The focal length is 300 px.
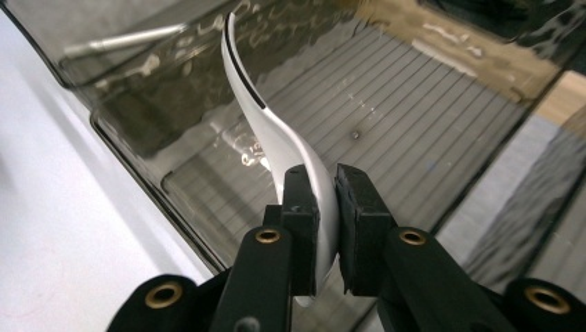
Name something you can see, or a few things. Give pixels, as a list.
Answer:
- spoon (272, 136)

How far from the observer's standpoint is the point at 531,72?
223 mm

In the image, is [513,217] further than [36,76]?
No

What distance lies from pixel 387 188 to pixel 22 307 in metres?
0.232

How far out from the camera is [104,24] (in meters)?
0.282

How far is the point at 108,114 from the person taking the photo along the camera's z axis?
0.177 metres

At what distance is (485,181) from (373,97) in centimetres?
9.9

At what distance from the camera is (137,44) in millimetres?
289

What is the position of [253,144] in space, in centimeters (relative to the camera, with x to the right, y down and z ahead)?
(-2.9, -1.5, 22.0)

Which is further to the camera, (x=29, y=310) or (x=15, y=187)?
(x=15, y=187)

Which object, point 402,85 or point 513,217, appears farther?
point 402,85

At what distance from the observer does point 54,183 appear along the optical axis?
216mm

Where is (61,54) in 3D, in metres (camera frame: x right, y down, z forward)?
(-0.209, -0.100, 0.269)

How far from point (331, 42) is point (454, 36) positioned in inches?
4.02

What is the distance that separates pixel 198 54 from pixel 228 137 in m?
0.061

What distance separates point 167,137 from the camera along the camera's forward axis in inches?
8.81

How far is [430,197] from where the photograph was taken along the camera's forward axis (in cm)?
19.1

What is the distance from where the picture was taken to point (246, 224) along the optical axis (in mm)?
192
